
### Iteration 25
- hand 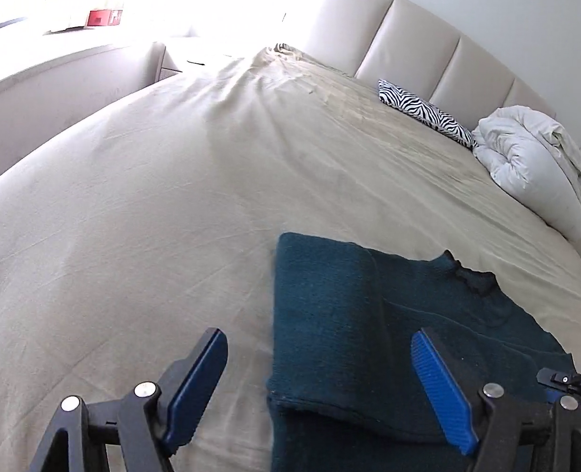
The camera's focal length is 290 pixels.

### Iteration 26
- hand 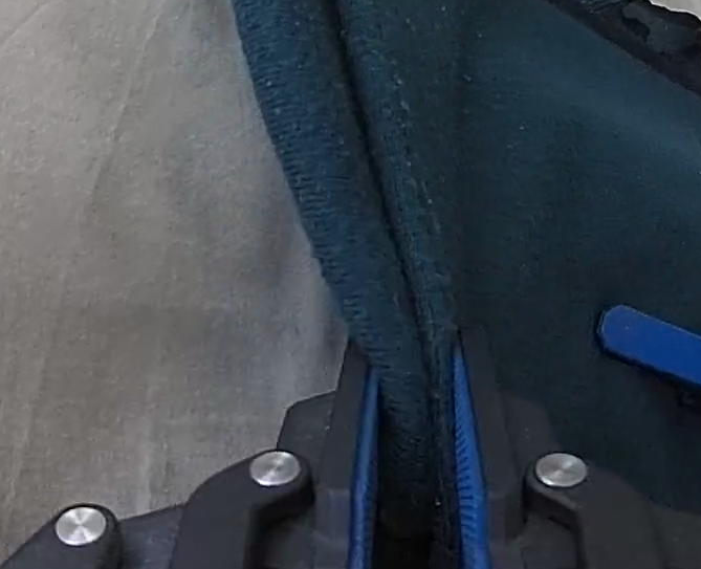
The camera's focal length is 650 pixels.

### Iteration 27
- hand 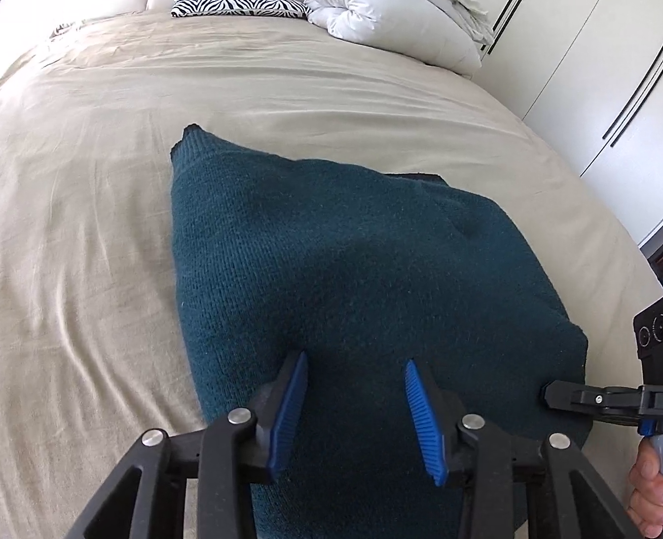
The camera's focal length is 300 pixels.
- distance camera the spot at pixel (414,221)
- 17.3cm
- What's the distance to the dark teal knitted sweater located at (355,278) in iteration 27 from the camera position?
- 12.9cm
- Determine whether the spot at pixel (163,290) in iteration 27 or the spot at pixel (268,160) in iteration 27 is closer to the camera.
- the spot at pixel (163,290) in iteration 27
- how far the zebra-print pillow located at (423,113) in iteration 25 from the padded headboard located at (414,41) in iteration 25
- 43.1cm
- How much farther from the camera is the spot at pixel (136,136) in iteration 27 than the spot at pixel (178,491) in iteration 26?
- 8.6cm
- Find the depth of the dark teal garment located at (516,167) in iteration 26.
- 17.5cm
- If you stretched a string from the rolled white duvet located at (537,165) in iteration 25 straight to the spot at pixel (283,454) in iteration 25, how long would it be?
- 116.3cm
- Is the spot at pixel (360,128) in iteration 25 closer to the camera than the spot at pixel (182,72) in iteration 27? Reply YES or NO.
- NO
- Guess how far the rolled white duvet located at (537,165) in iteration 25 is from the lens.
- 75.1cm
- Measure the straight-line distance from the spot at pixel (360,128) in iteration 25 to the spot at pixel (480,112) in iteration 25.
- 109.5cm
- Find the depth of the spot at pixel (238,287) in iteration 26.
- 12.9cm
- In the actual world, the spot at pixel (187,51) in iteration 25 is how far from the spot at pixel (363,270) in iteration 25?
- 148.4cm
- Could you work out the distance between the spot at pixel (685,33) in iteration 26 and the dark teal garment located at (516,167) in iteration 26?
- 20.8cm
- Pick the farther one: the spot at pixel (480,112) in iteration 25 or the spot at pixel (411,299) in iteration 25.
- the spot at pixel (480,112) in iteration 25
